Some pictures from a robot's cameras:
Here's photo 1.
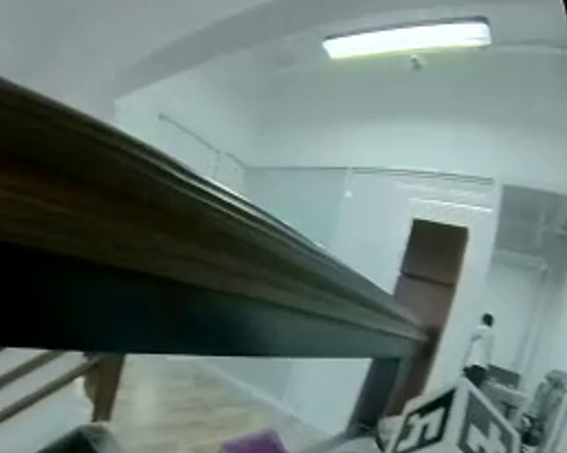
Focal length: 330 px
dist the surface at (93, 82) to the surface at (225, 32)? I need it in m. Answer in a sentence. The distance is about 1.36 metres.
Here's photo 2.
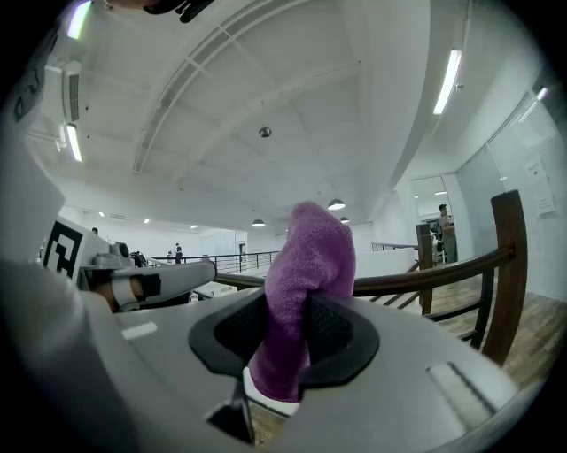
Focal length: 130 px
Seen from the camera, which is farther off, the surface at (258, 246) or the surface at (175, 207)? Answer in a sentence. The surface at (258, 246) is farther.
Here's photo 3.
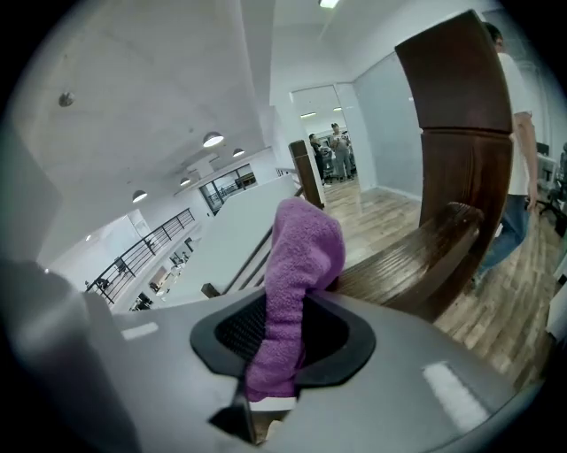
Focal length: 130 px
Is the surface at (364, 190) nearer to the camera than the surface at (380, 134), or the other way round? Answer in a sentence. The surface at (380, 134) is nearer.
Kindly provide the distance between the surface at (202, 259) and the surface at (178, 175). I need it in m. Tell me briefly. 6.84 metres or so.
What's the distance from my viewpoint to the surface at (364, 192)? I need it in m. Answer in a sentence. That's 2.65 metres.
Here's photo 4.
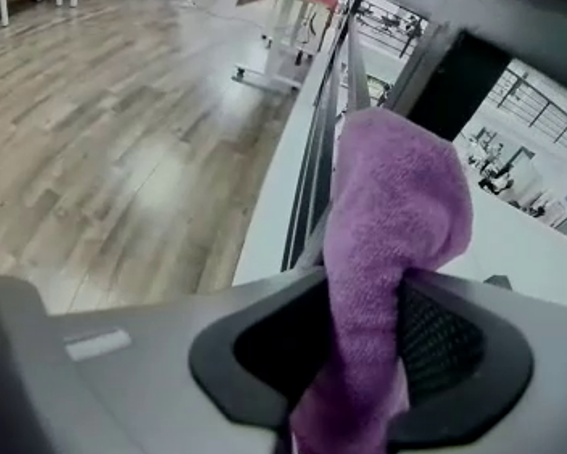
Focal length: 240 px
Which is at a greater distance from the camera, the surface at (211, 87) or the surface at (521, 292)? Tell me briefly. Probably the surface at (211, 87).
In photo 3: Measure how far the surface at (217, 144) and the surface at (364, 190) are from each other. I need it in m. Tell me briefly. roughly 6.10 metres
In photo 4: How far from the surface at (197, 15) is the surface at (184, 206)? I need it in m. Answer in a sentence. That's roughly 2.80 metres.
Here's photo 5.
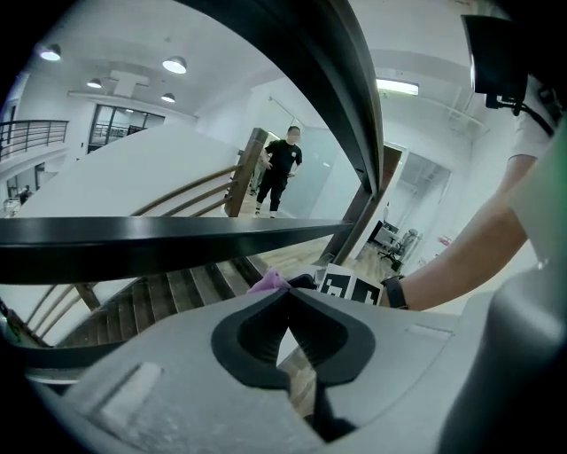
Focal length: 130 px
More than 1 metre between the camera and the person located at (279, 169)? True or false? true
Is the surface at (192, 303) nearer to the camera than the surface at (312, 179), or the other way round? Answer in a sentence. The surface at (192, 303) is closer to the camera.
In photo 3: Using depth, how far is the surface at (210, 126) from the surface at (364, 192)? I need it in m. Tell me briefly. Just about 5.19 metres.
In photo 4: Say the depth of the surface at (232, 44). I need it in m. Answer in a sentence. I'd estimate 2.06 metres.
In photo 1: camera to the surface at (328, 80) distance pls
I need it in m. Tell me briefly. Around 3.69 metres.
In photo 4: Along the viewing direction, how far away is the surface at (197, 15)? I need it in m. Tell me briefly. Looks like 2.33 metres.
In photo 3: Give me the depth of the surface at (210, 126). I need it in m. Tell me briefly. 3.67 metres.
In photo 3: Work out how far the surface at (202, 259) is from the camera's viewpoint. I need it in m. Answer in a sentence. The depth is 1.77 metres.
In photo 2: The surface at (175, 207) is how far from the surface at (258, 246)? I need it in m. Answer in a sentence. It's about 4.74 metres.
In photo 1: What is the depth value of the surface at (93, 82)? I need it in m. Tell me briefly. About 2.32 metres from the camera.
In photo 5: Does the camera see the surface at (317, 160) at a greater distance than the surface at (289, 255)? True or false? true
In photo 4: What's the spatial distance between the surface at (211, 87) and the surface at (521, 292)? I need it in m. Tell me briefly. Straight line: 2.50 metres.
